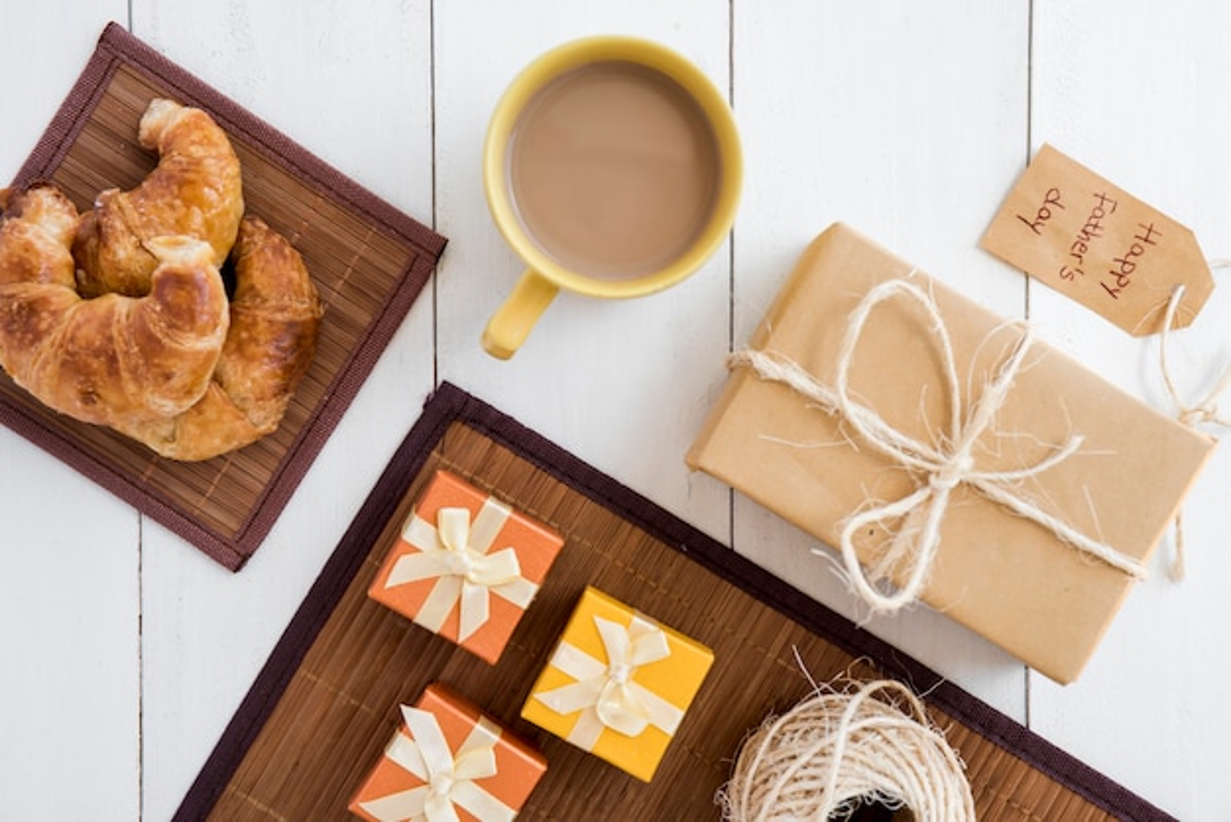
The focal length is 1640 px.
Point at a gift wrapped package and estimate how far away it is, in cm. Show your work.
Pixel: (946, 453)
Edges: (754, 339), (1143, 567)
Span in pixels = √((1143 - 754)² + (567 - 339)²) = 451 px
Physical span ≈ 15.6 cm
Depth = focal length × physical span / span in pixels = 1640 × 15.6 / 451 = 56.7 cm
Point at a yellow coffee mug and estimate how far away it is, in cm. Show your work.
Pixel: (608, 177)
Edges: (498, 354), (679, 56)
Span in pixels = √((679 - 498)² + (354 - 56)²) = 349 px
Physical span ≈ 12.0 cm
Depth = focal length × physical span / span in pixels = 1640 × 12.0 / 349 = 56.4 cm
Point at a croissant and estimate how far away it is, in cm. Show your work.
Pixel: (248, 354)
Edges: (199, 459), (295, 252)
Span in pixels = √((295 - 199)² + (459 - 252)²) = 228 px
Physical span ≈ 8.3 cm
Depth = focal length × physical span / span in pixels = 1640 × 8.3 / 228 = 59.7 cm
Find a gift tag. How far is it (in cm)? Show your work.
Pixel: (1098, 244)
Edges: (1009, 195), (1204, 303)
Span in pixels = √((1204 - 1009)² + (303 - 195)²) = 223 px
Physical span ≈ 8.5 cm
Depth = focal length × physical span / span in pixels = 1640 × 8.5 / 223 = 62.5 cm
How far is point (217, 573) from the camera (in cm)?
62.5
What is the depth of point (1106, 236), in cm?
62.1
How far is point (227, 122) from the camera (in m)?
0.616
